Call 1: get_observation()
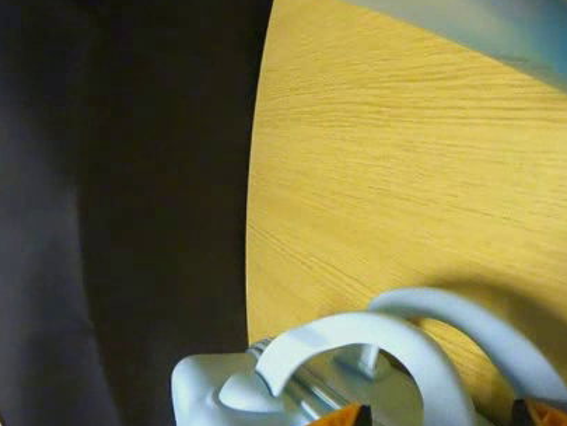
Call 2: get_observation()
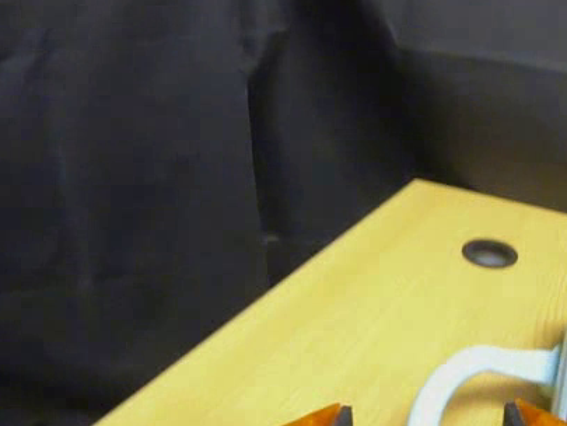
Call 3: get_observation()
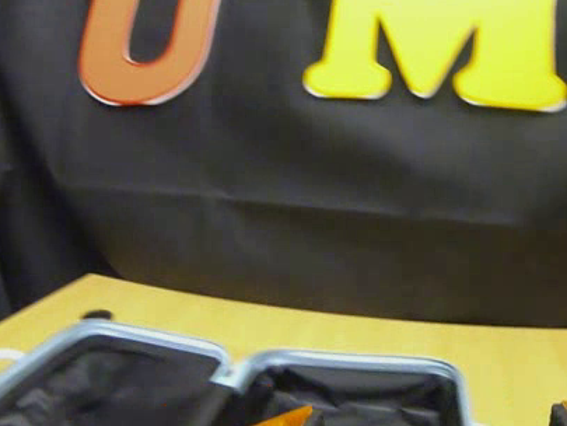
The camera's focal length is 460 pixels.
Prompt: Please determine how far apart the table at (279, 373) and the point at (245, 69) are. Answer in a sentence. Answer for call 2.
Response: The distance is about 43.2 cm.

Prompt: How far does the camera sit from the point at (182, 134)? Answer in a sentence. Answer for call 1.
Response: Its depth is about 45.4 cm.

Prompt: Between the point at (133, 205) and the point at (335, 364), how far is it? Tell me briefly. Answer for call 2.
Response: Somewhere around 38.5 cm.

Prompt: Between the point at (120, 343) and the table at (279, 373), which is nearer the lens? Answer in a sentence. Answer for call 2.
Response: The table at (279, 373) is closest.

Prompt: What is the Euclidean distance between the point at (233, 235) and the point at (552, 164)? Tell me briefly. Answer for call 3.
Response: Somewhere around 46.3 cm.

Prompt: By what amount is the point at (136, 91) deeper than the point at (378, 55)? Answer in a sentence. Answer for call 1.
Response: The point at (136, 91) is 14.7 cm farther back.

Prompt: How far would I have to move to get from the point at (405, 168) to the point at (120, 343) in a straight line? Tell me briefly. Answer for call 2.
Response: Straight line: 49.0 cm.

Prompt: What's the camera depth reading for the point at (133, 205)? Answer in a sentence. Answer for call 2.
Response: The camera is 55.2 cm from the point at (133, 205).

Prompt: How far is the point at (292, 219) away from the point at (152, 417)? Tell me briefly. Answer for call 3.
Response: Straight line: 35.9 cm.

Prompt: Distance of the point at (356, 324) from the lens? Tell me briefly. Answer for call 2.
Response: Estimated at 29.7 cm.

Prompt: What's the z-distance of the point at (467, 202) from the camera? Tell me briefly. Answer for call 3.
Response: Approximately 52.0 cm.

